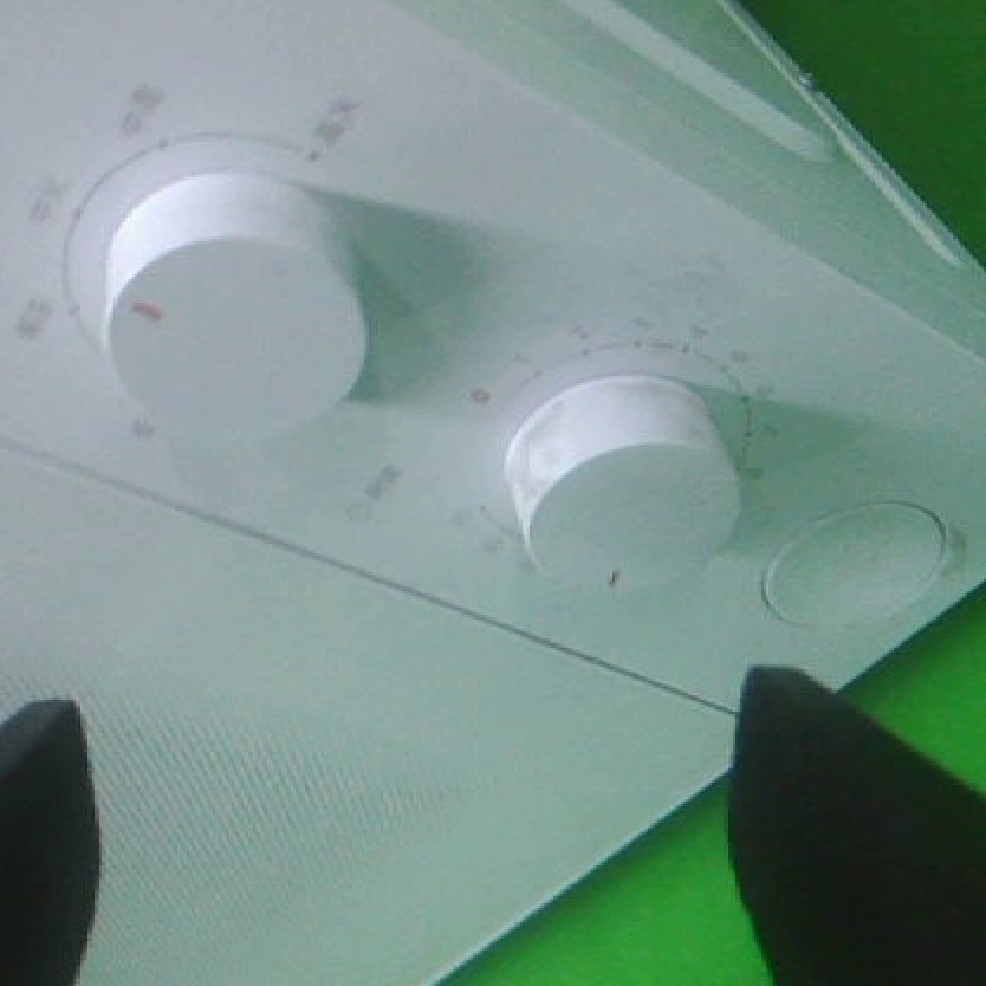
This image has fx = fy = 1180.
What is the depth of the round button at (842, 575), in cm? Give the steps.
True size ≈ 3.3 cm
Endpoints: (775, 609), (942, 526)
Size in the image = √((942 - 775)² + (609 - 526)²) = 186 px
Distance = focal length × true size / size in the image = 1180 × 3.3 / 186 = 20.9 cm
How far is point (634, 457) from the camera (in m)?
0.183
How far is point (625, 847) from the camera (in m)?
0.304
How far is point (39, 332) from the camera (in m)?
0.181
